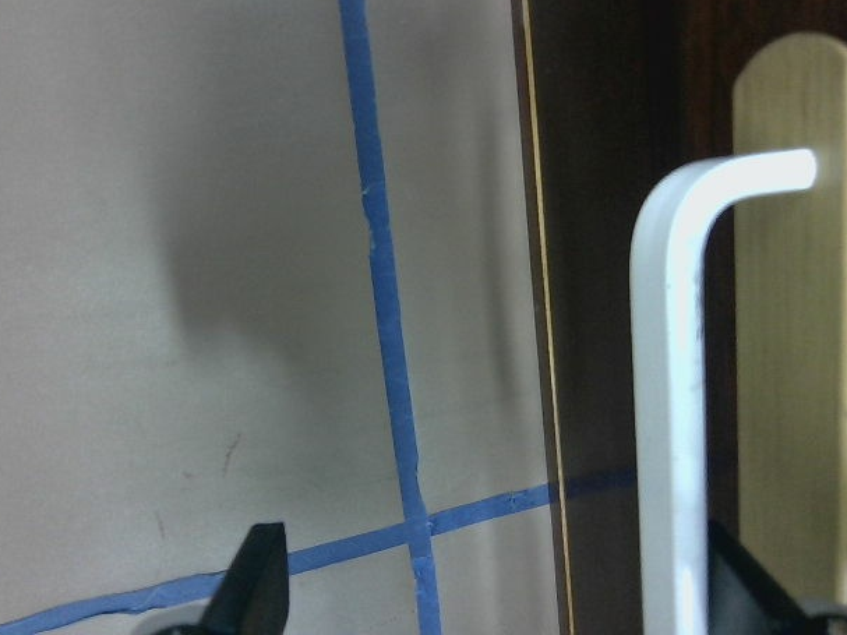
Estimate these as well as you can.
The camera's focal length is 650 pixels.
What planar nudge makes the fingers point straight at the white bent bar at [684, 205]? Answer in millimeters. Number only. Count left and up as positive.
(-35, 80)
